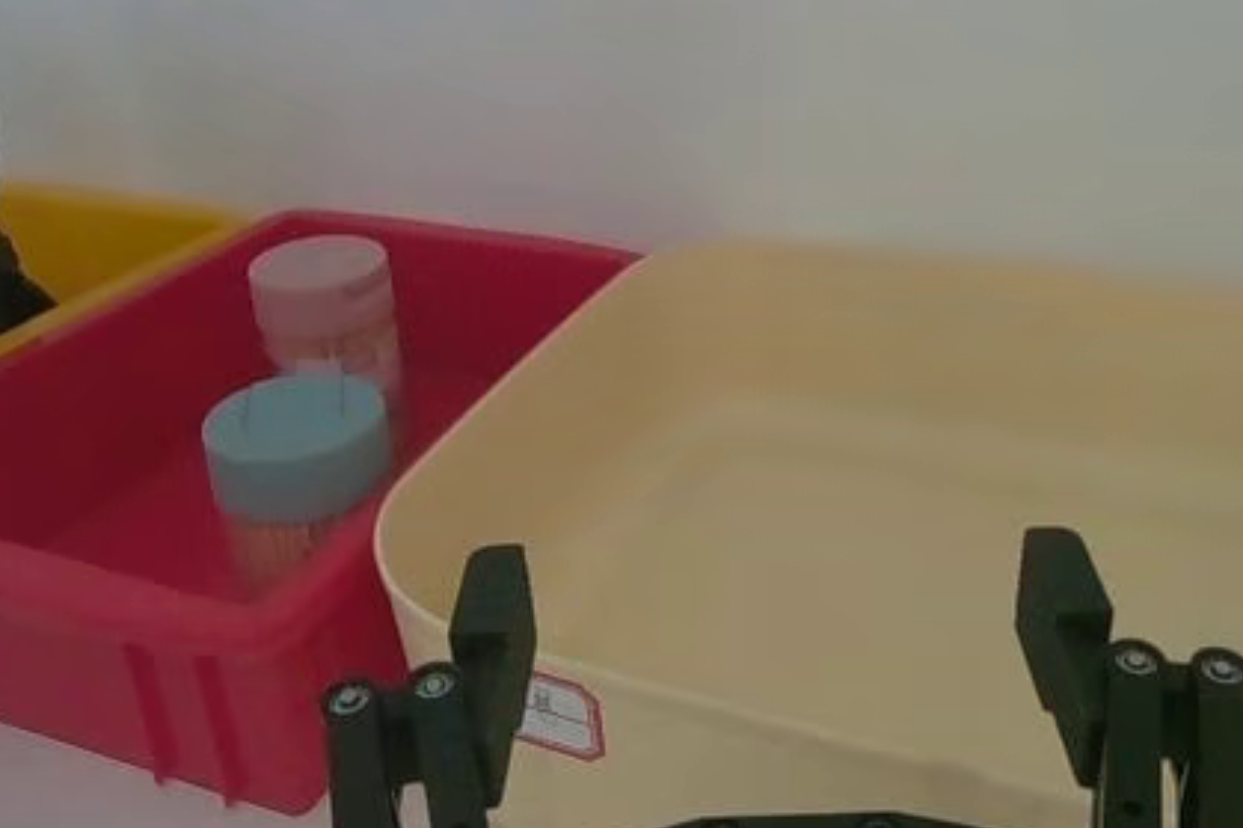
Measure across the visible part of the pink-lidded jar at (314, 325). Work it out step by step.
Real span ≈ 4.6 cm
Edges: (263, 332), (396, 315)
Apparent span = √((396 - 263)² + (332 - 315)²) = 134 px
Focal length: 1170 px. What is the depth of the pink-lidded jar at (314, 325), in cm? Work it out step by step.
Distance = focal length × real span / apparent span = 1170 × 4.6 / 134 = 40.2 cm
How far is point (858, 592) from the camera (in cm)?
39.0
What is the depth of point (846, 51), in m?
0.42
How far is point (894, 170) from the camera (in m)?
0.44
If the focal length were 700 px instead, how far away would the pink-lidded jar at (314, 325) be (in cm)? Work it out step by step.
Distance = focal length × real span / apparent span = 700 × 4.6 / 134 = 24.0 cm
